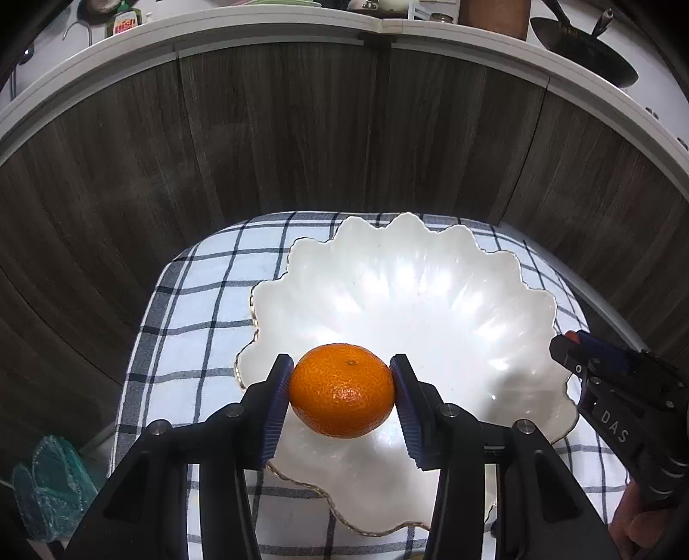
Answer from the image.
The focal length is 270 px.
**Given the blue-and-white checked cloth at pixel (194, 301) and the orange mandarin at pixel (342, 389), return the one farther from the camera. Format: JSON**
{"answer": "blue-and-white checked cloth"}

**From where this photo was taken, how far away is the surface at (209, 320)? Report lengths in centimeters. Format: JSON**
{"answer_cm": 25.0}

**Verify: the surface at (485, 398) has smaller depth from the camera than the white scalloped bowl at pixel (430, 301). Format: JSON**
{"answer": true}

**Tell me how far into the scene the surface at (426, 95) sits, measured from the camera. Report lengths in centimeters. Format: JSON**
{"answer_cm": 42.3}

**Distance from camera: which is greater, the surface at (451, 421) or the surface at (382, 514)? Format: JSON**
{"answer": "surface at (382, 514)"}

**Would you say the surface at (181, 359) sits under 10 cm away from the camera? Format: JSON**
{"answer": false}

**Guess how far the surface at (455, 420) is from the lens. Report lengths in centimeters. Format: JSON**
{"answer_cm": 6.8}

**Can you measure the white scalloped bowl at pixel (430, 301) to the blue-and-white checked cloth at pixel (194, 301)? Report lengths in centimeters. Format: JSON**
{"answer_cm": 26.0}

